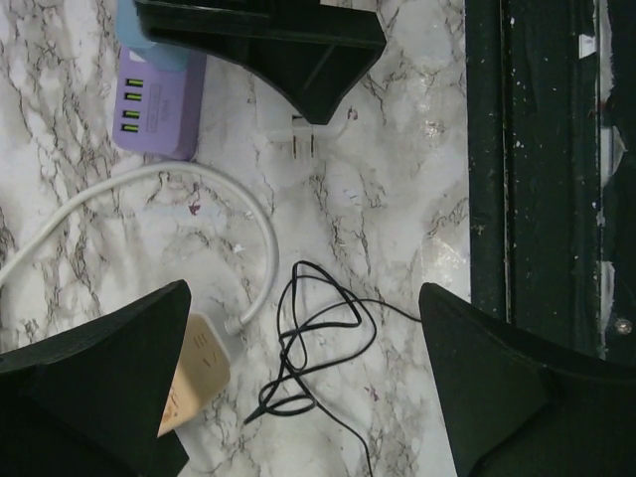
[request] A graduated filter darkens the photo progressively toward its bottom edge. Which of the purple power strip near (x=154, y=114) or the beige block near (x=199, y=368) gets darkened more?
[reply] The beige block.
[request] From which side should air be blown at the purple power strip near (x=154, y=114) to move it away from the photo's middle, right or left?
[reply] Right.
[request] If the image gets a direction arrow showing which way the beige block near (x=199, y=368) must move to reach the gripper, does it point left or right?
[reply] Right.
[request] To tow the beige block near (x=199, y=368) toward the nearer side edge of the picture, do you pull it right?
[reply] No.
